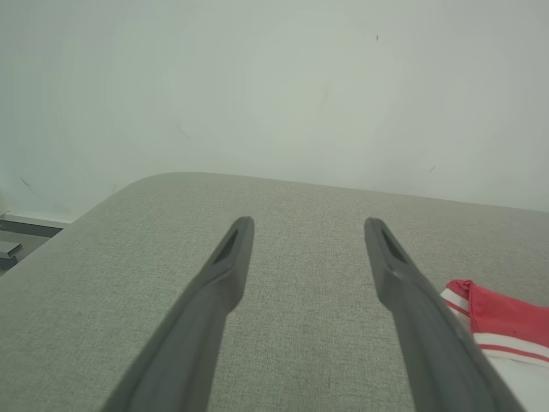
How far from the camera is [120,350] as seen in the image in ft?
0.704

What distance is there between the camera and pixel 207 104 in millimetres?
608

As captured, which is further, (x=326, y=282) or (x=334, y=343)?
(x=326, y=282)

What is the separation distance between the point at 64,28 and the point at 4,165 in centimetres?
42.6

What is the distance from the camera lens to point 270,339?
218 mm

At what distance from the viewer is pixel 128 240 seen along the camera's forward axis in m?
0.327

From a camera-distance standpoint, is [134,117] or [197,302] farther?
[134,117]

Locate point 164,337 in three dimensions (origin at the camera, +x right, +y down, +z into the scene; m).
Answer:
(-0.025, 0.030, 0.066)

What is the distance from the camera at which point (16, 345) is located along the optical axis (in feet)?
0.721

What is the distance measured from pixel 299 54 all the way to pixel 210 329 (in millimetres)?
571

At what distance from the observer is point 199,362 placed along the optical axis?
0.065m

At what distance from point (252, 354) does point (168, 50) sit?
592mm

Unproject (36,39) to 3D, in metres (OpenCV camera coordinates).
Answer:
(-0.511, -0.356, 0.598)

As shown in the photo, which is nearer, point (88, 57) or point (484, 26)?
point (484, 26)

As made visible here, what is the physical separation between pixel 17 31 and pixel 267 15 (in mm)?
547

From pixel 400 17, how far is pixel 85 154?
2.512ft

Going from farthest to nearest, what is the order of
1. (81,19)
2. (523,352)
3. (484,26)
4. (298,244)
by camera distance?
(81,19) → (484,26) → (298,244) → (523,352)

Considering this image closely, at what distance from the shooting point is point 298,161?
0.637 m

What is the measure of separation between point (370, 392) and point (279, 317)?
8.5 centimetres

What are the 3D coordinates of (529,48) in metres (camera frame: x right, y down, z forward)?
(0.486, -0.301, 0.465)

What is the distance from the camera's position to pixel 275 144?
2.056ft

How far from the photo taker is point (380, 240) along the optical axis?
0.297 feet

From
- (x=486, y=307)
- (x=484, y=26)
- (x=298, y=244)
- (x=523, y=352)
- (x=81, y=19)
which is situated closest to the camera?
(x=523, y=352)
